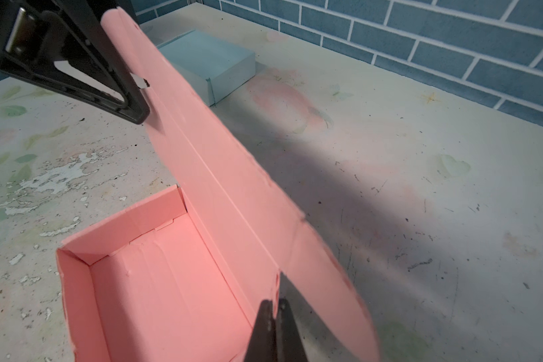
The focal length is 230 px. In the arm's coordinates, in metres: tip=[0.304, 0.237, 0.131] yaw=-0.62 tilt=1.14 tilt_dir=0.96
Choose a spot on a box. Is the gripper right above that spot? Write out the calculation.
Box: at (169, 272)
Going straight down, the gripper lands at: (273, 343)
Offset right in the picture ≈ -0.101 m
Offset up in the picture ≈ 0.054 m
Picture right, in the arm's axes = (cos(yaw), sin(yaw)) = (cos(-0.62), sin(-0.62)) = (0.814, -0.581)
Picture up, in the arm's axes = (-sin(yaw), cos(yaw)) = (0.581, 0.814)
Move = offset right · picture right + offset up · picture up = -0.101 · (0.814, -0.581) + 0.054 · (0.581, 0.814) = (-0.051, 0.103) m
Target = tip + move = (0.304, 0.237) + (-0.051, 0.103) = (0.253, 0.340) m
Length of the move = √((-0.051)² + 0.103²) = 0.115 m
Lined up (within 0.02 m)? 0.115 ≥ 0.02, so no
